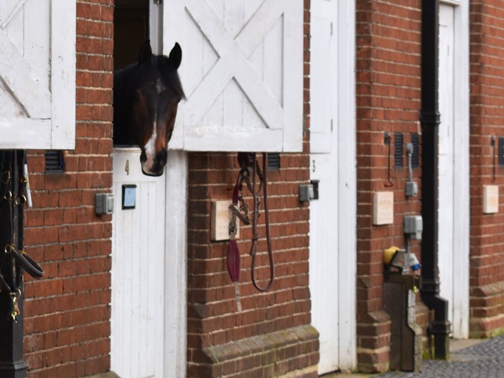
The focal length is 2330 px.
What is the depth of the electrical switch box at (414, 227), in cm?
1936.0
